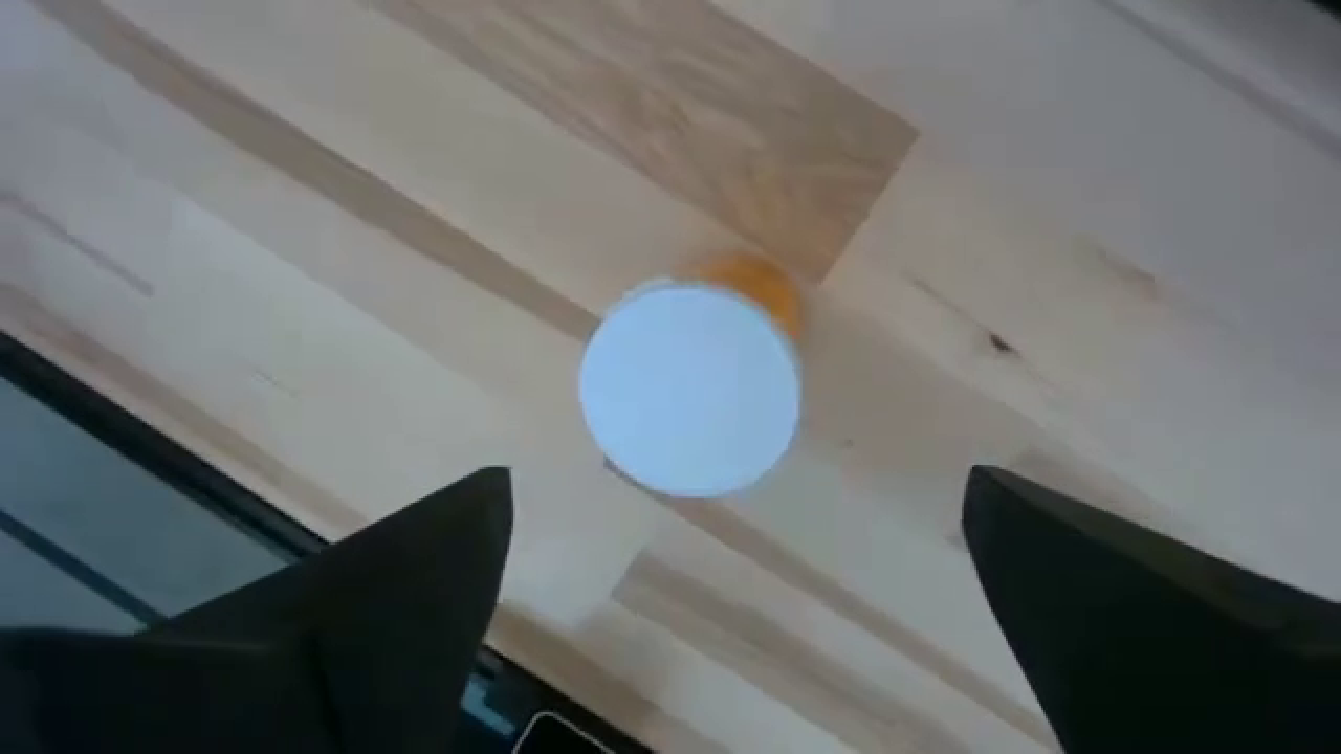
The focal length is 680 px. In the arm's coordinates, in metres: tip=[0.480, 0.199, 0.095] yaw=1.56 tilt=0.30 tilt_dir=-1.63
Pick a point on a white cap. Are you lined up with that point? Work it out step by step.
White cap: pixel (692, 367)
Going straight down, the gripper lands at: (773, 426)
Offset right in the image ≈ -0.017 m
Offset up in the image ≈ 0.012 m
Image right, in the arm's axes = (cos(yaw), sin(yaw)) = (cos(1.56), sin(1.56)) = (0.011, 1.000)
Image up, in the arm's axes = (-sin(yaw), cos(yaw)) = (-1.000, 0.011)
Move = offset right × image right + offset up × image up = -0.017 × (0.011, 1.000) + 0.012 × (-1.000, 0.011) = (-0.012, -0.017) m
Target = tip + move = (0.480, 0.199) + (-0.012, -0.017) = (0.468, 0.182) m
Distance to move = √((-0.012)² + (-0.017)²) = 0.021 m
Lined up (within 0.02 m)? 0.021 ≥ 0.02, so no
